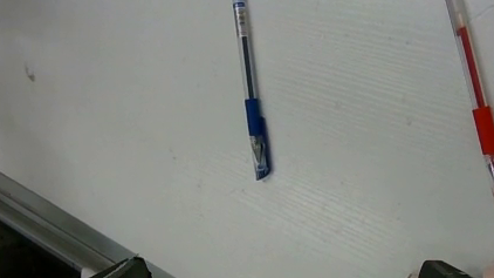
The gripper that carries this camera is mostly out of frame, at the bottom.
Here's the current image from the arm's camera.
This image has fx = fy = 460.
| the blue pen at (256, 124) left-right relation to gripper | left |
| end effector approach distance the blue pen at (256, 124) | 20.4 centimeters |
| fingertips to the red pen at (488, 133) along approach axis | 13.7 centimeters |
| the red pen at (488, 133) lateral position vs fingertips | right 12.7 centimeters |
